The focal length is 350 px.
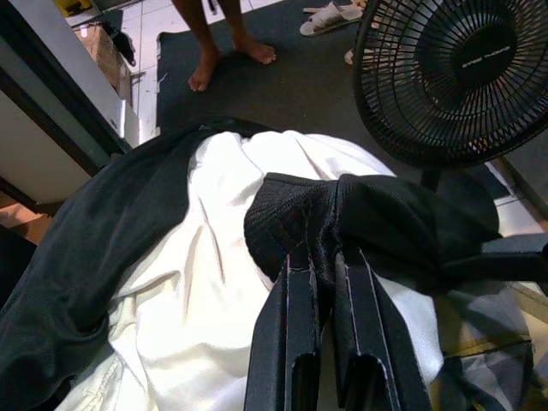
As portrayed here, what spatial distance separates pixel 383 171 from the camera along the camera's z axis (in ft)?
0.808

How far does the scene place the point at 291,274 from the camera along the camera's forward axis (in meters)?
0.089

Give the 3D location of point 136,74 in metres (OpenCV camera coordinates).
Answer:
(-0.572, -0.545, 1.429)

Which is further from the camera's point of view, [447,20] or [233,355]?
[447,20]

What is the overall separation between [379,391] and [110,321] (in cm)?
18.7

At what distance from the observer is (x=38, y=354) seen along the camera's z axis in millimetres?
193

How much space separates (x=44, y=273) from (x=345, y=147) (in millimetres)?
218

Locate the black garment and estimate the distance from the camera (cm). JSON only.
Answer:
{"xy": [378, 227], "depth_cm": 11.7}

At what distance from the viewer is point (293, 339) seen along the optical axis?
0.072 metres

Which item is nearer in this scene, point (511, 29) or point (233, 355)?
point (233, 355)

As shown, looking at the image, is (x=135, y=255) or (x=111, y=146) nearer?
(x=135, y=255)

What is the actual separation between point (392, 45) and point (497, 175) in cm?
64.3

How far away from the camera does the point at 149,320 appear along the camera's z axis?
198mm

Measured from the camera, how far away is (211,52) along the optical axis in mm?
1305

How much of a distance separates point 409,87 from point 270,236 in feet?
1.345

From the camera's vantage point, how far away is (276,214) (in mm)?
138

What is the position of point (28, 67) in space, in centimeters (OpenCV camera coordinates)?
(-59.9, -34.1, 84.4)

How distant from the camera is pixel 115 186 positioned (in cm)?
23.5
